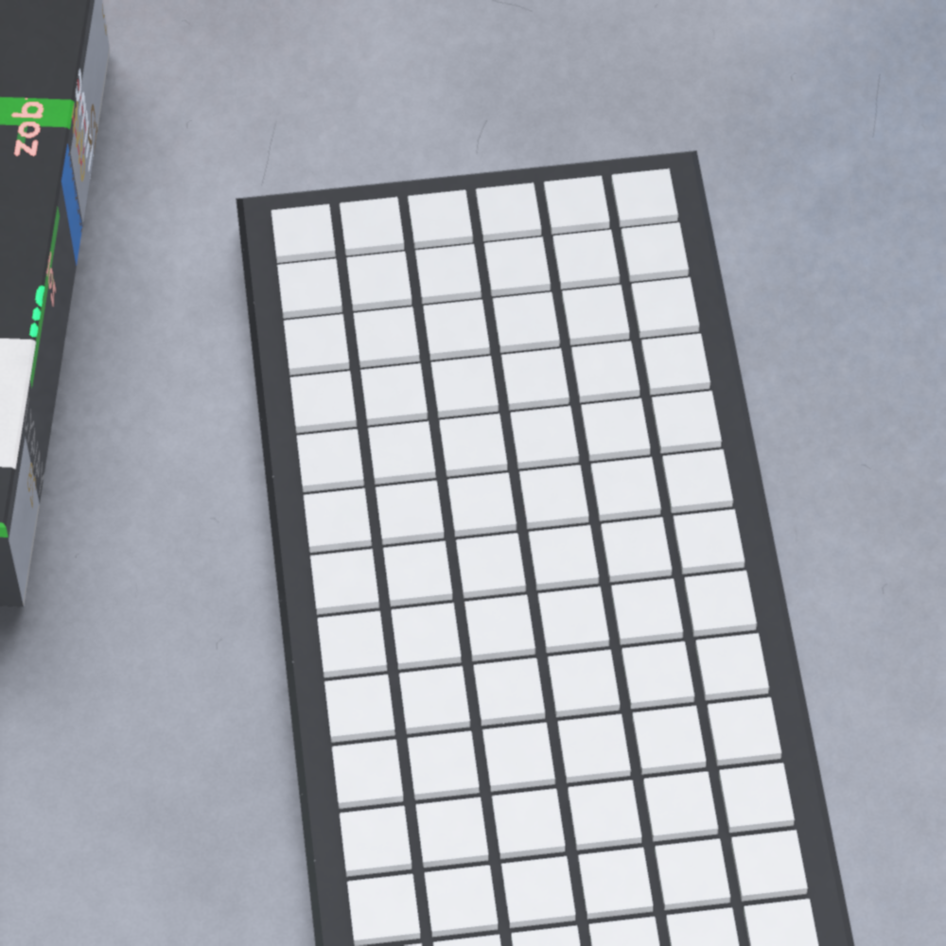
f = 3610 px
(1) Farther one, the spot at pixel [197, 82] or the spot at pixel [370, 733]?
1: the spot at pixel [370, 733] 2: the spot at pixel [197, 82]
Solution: 2
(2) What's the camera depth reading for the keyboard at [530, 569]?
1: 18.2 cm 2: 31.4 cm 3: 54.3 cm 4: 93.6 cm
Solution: 4
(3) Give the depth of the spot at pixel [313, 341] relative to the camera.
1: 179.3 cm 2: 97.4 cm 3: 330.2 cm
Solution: 2
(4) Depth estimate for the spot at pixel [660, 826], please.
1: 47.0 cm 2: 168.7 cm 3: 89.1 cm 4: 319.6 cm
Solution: 3
